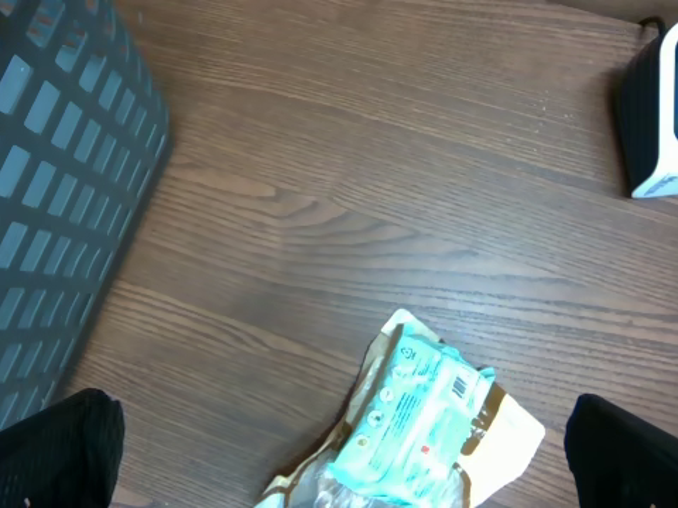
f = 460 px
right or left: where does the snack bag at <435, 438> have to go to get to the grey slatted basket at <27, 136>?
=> left
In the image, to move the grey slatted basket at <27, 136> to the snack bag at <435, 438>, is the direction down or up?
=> down
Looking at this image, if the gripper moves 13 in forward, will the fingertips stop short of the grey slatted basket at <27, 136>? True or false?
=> False
